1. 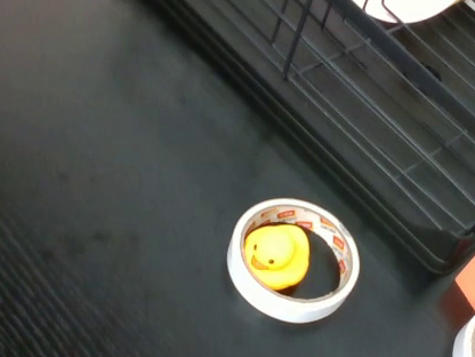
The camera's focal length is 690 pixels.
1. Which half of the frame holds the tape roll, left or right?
right
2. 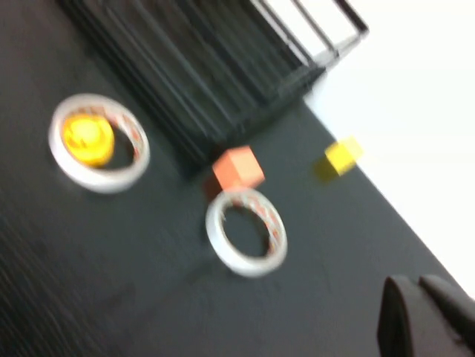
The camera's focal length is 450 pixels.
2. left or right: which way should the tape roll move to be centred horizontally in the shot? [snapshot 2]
right
